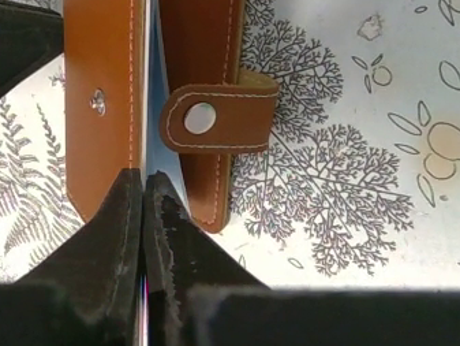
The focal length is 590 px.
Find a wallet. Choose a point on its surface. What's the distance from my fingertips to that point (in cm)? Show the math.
Where the fingertips would meet: pixel (145, 182), depth ~ 14.9 cm
Wallet: pixel (217, 112), depth ~ 16.8 cm
Ahead = object depth - fingertip depth = 16.8 - 14.9 = 1.9 cm
Right of the fingertips ~ 2.0 cm
Down from the fingertips ~ -1.7 cm
Total distance = sqrt(ahead**2 + right**2 + down**2) = sqrt(1.9**2 + 2.0**2 + (-1.7)**2) = 3.2 cm
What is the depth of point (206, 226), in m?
0.21
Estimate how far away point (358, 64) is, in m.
0.17
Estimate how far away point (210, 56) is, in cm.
18.1
